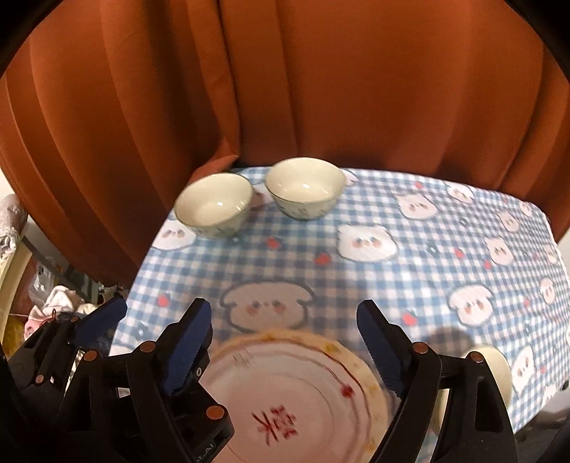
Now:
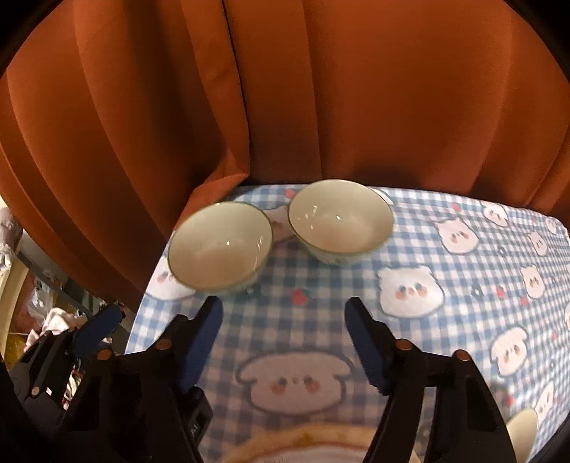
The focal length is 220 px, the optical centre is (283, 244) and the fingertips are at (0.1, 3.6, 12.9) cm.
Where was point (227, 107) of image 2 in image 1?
[224, 105]
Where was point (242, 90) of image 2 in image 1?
[235, 91]
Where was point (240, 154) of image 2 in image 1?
[233, 140]
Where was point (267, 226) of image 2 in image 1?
[249, 187]
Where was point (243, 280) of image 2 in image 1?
[229, 219]
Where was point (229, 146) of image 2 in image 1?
[225, 135]
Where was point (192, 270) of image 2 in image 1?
[193, 220]
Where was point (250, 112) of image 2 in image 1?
[241, 109]
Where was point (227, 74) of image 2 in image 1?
[224, 79]
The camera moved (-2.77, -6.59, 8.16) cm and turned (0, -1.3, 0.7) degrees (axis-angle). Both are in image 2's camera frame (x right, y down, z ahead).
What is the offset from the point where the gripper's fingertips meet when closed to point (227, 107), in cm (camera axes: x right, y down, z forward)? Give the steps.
In image 1: (224, 105)
Lens distortion: too large to triangulate
Depth ≈ 23.4 cm
Right of the camera ≈ -7.2 cm
Down from the camera ≈ -17.4 cm
Offset = (right, down, depth) - fingertips = (-7.2, -17.4, 23.4) - (0.1, 3.6, 12.9) = (-7.3, -21.0, 10.5) cm
Is that point where the fingertips would close? no
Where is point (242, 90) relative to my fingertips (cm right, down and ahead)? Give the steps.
In image 1: (235, 91)
Lens distortion: too large to triangulate
Depth ≈ 23.3 cm
Right of the camera ≈ -5.4 cm
Down from the camera ≈ -20.2 cm
Offset = (right, down, depth) - fingertips = (-5.4, -20.2, 23.3) - (0.1, 3.6, 12.9) = (-5.5, -23.8, 10.4) cm
Is that point where the fingertips would close? no
